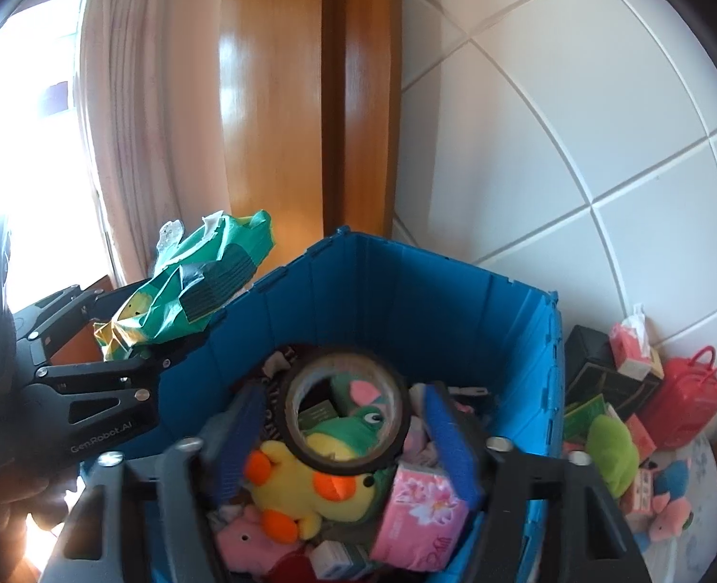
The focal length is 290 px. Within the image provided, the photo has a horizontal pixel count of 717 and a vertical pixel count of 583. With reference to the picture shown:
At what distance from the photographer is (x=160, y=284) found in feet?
0.418

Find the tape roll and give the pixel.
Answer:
(346,411)

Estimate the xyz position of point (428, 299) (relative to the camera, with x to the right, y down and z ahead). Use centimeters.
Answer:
(13.0, 1.4, 53.7)

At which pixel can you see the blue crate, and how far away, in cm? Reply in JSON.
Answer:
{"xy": [427, 306], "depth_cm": 54.4}

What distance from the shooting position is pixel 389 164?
0.548m

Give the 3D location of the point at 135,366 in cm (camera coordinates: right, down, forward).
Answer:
(-10.4, 3.4, 10.5)

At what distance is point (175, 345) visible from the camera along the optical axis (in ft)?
0.433

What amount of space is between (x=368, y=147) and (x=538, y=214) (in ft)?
1.254

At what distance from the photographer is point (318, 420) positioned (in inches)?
14.44

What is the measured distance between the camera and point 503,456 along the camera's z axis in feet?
0.218

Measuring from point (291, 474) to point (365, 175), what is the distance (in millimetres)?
535

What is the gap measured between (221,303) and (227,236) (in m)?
0.038

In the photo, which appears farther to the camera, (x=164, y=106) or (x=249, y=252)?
(x=164, y=106)

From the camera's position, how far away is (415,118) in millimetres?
556

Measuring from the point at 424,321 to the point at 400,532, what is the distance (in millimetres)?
396

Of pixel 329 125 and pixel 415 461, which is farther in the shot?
pixel 329 125

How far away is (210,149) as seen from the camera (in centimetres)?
89.6

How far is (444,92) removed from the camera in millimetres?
496

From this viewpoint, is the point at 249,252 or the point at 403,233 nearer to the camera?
the point at 249,252
